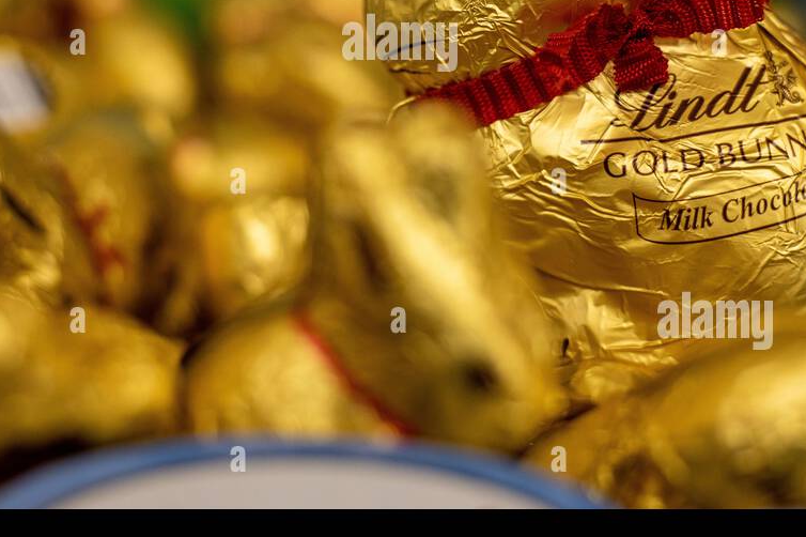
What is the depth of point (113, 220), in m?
0.26
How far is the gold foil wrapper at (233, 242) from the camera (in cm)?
26.2
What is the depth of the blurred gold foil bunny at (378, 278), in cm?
16.7
